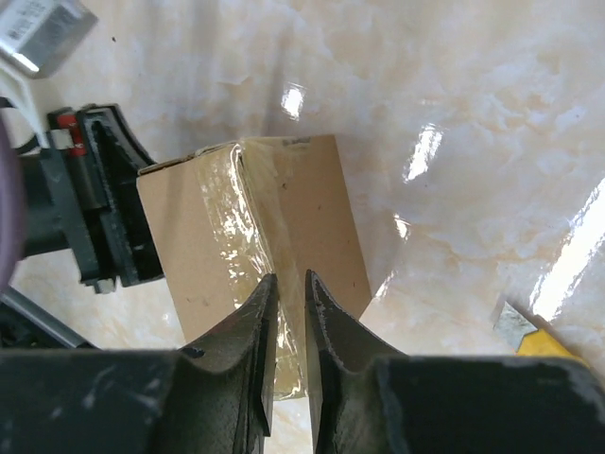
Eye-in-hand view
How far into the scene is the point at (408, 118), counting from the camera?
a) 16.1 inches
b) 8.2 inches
b
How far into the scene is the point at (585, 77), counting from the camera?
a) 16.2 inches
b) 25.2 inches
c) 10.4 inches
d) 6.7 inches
d
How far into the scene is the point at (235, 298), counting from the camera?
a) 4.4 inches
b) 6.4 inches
b
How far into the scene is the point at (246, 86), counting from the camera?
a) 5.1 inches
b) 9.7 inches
b
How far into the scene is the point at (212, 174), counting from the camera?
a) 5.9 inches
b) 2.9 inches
a
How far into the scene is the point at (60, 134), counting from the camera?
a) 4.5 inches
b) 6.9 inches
b
